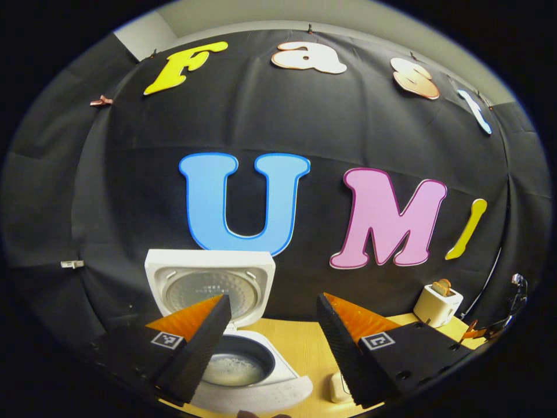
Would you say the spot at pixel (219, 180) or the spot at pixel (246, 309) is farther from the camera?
It would be the spot at pixel (219, 180).
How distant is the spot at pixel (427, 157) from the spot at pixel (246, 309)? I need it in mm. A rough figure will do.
Straight line: 672 mm.
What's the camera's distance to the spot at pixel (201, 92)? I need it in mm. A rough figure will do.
422 mm from the camera.
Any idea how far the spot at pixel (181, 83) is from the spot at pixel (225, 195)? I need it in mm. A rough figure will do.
They're about 475 mm apart.
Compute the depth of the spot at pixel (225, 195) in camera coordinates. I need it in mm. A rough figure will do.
About 458 mm.
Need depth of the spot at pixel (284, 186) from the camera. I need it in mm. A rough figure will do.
The spot at pixel (284, 186) sits about 444 mm away.
